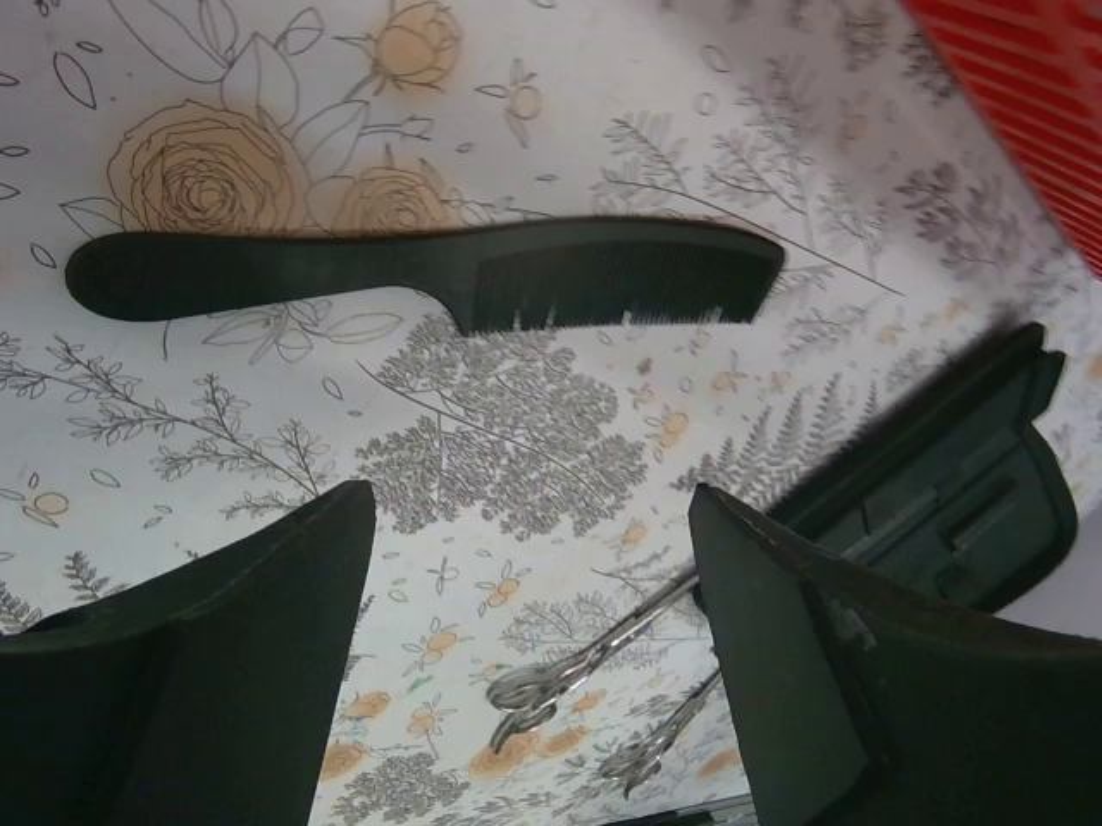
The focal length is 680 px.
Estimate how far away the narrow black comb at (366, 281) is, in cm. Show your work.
Real span ≈ 20.5 cm
Edge pixels: (71, 290), (779, 269)
Apparent span = √((779 - 71)² + (290 - 269)²) = 708 px
Depth = focal length · real span / apparent span = 680 · 20.5 / 708 = 19.7 cm
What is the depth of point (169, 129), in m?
0.137
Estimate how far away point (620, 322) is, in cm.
21.9
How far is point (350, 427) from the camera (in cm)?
20.0
